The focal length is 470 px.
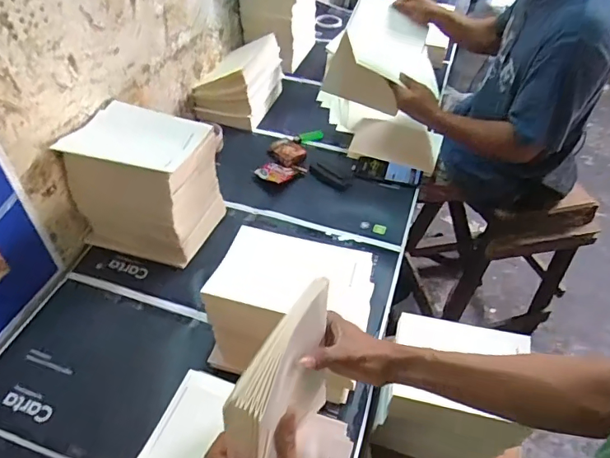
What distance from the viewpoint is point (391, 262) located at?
1.00 meters

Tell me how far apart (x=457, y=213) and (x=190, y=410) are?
4.592 feet

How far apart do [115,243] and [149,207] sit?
17.2 cm

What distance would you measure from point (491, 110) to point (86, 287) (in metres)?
1.08

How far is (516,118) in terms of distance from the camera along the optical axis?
1.07 metres

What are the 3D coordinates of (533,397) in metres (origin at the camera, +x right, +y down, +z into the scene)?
(0.236, 0.174, 0.481)

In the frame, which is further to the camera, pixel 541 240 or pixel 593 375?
pixel 541 240

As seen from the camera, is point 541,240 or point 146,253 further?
point 541,240

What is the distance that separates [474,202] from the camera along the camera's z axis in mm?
1361

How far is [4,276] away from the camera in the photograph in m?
0.82

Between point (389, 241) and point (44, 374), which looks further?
point (389, 241)

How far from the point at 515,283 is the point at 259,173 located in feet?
4.56

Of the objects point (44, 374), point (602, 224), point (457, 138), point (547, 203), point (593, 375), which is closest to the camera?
point (593, 375)

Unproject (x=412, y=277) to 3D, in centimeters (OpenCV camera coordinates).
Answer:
(43.9, 19.7, 190.8)

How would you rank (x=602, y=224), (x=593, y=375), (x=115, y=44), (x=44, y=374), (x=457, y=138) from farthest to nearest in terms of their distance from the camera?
(x=602, y=224) > (x=457, y=138) > (x=115, y=44) > (x=44, y=374) > (x=593, y=375)

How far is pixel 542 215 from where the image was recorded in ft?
4.64

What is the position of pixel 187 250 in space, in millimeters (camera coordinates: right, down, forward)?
(-237, 42, 953)

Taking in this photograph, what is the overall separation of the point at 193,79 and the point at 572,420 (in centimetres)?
113.4

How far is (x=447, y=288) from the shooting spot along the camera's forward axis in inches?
78.91

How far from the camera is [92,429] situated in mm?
734

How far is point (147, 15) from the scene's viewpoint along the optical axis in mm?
1021

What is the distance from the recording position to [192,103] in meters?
1.29

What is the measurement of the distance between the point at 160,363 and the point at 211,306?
0.20 m
